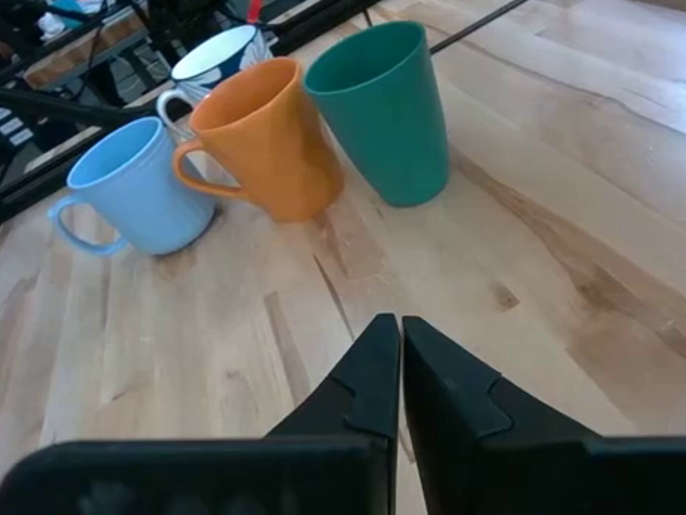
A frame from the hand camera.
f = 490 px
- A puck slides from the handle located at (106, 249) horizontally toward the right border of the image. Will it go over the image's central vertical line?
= yes
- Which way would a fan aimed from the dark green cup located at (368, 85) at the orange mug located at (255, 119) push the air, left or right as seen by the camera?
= left
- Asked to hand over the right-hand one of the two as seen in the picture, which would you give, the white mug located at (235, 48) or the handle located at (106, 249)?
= the white mug
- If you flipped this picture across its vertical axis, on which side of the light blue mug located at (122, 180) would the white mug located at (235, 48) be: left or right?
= left
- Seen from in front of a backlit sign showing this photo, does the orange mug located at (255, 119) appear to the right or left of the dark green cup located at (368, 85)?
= left
